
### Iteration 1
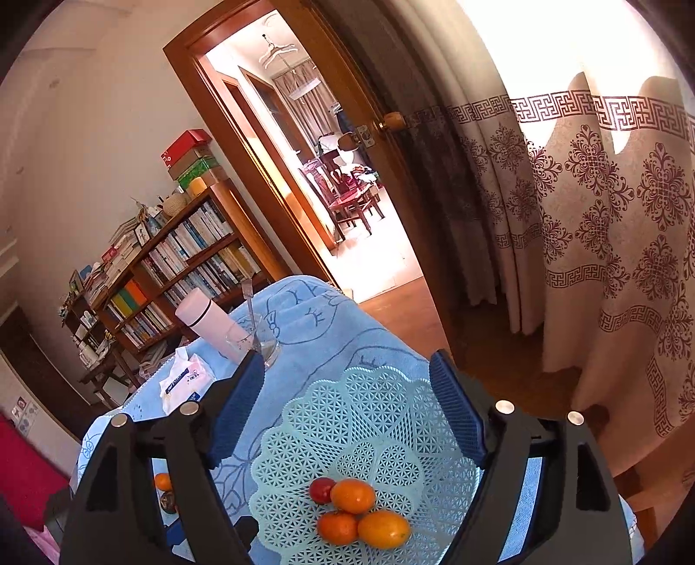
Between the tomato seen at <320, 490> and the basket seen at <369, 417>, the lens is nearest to the tomato.
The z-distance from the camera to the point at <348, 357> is 13 inches.
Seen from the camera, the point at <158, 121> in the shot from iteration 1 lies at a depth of 41 inches.

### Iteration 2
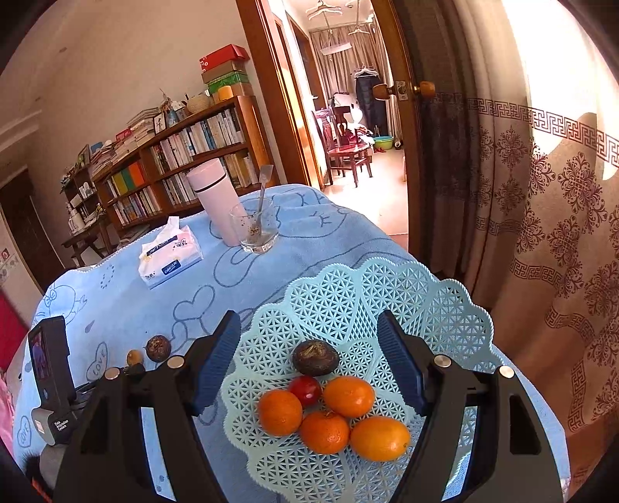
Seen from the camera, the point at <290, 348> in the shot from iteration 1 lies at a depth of 17 inches.

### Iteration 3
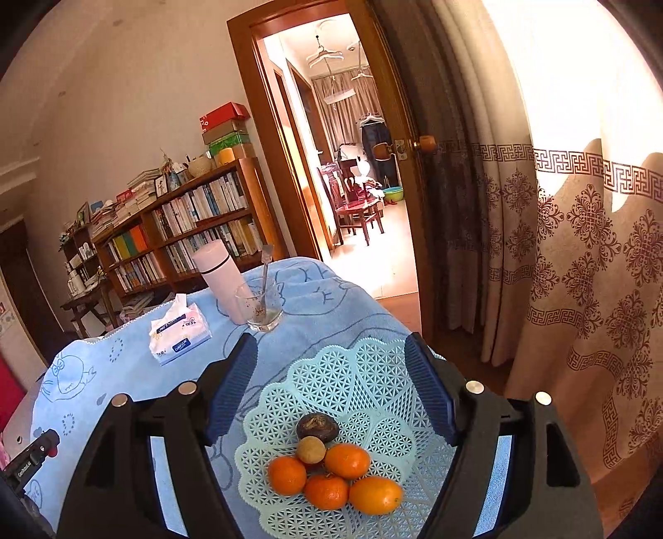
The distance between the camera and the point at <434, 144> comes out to 23 inches.
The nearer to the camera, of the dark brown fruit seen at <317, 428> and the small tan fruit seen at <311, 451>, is the small tan fruit.
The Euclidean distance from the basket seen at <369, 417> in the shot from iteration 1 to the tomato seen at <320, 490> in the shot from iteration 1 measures 4 inches.

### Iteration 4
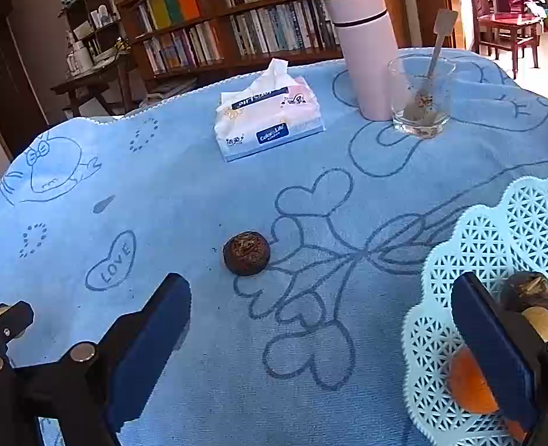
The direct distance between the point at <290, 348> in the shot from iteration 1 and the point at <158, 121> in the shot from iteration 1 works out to 61 inches.
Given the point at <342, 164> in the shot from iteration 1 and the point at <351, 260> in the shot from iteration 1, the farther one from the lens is the point at <342, 164> in the shot from iteration 1.
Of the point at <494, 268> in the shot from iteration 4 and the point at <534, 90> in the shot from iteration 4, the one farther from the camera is the point at <534, 90> in the shot from iteration 4.
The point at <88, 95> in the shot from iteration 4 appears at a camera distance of 111 inches.
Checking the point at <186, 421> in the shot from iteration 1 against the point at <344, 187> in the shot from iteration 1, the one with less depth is the point at <186, 421> in the shot from iteration 1.
